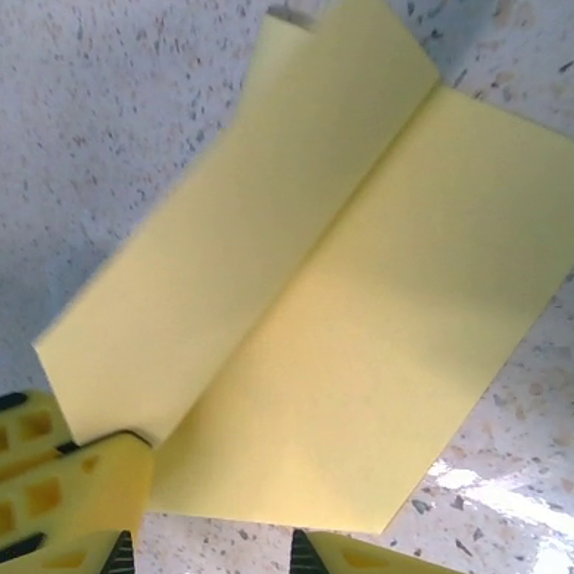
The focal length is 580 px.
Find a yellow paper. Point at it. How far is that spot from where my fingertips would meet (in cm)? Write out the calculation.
Where the fingertips would meet: pixel (212, 559), depth ≈ 9.3 cm
Yellow paper: pixel (144, 339), depth ≈ 13.6 cm
Forward = object depth − fingertip depth = 13.6 − 9.3 = 4.3 cm
Right of the fingertips ≈ -1.5 cm
Down from the fingertips ≈ -3.6 cm
Total distance = √(forward² + right² + down²) = √(4.3² + (-1.5)² + (-3.6)²) = 5.8 cm
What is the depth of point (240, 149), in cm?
10.8
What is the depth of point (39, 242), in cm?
28.0
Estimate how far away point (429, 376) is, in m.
0.124
